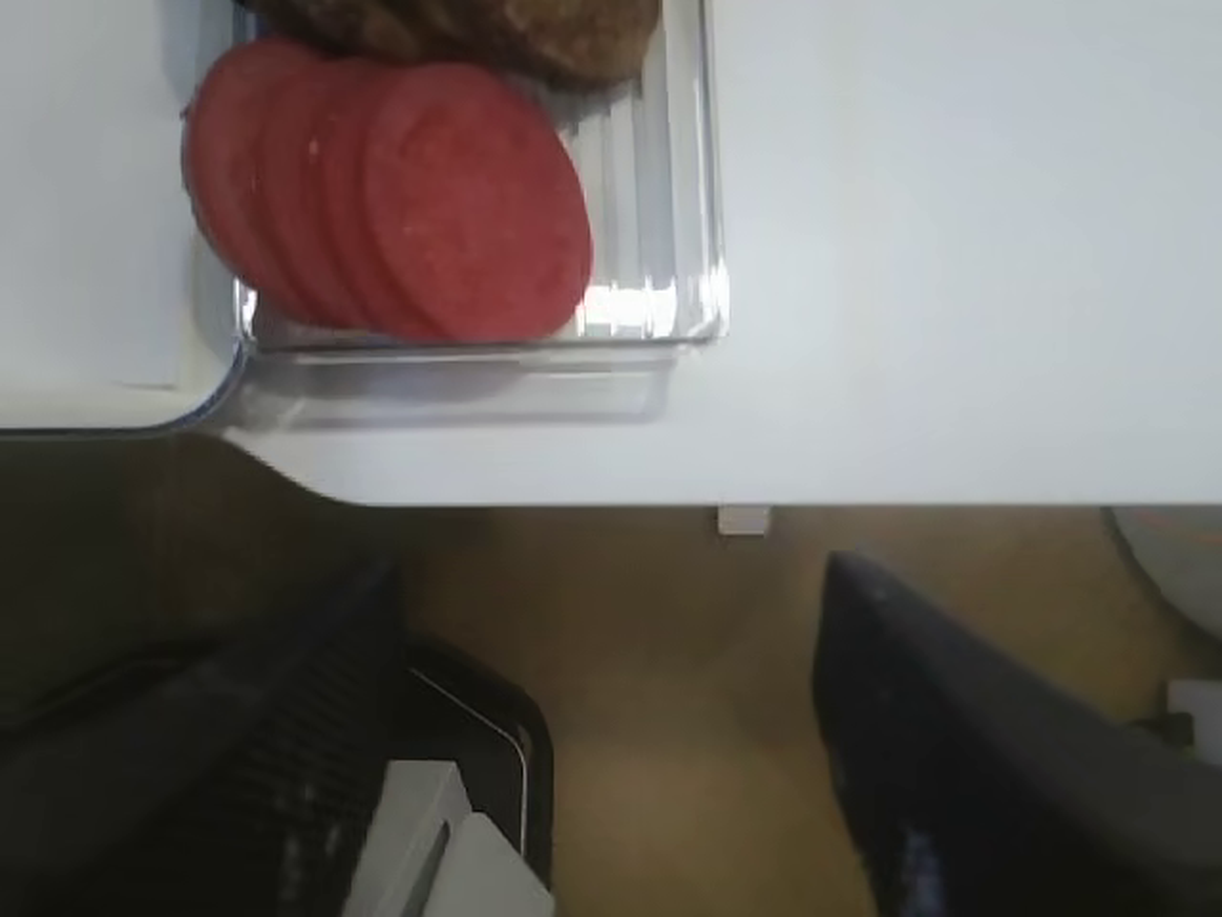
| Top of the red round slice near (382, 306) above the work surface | 56 mm |
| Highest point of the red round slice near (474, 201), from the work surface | 54 mm |
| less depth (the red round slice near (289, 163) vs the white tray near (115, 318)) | the red round slice |
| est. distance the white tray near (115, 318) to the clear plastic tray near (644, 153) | 177 mm |
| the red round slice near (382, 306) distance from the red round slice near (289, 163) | 43 mm |
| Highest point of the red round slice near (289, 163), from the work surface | 60 mm |
